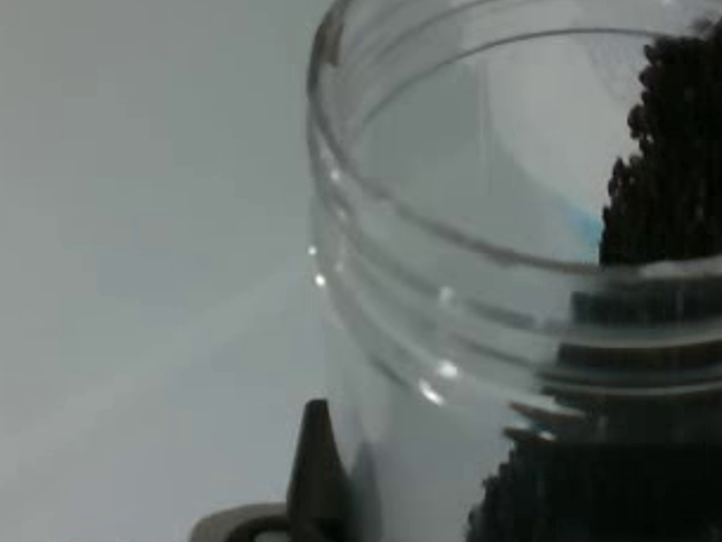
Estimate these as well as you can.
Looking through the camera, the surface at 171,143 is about 90.9 centimeters away.
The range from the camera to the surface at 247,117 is 93.1 centimeters.
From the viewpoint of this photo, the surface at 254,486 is 92.9 centimeters away.
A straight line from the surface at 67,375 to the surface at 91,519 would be 9.7 centimeters long.
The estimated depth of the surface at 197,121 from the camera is 91.2 centimeters.
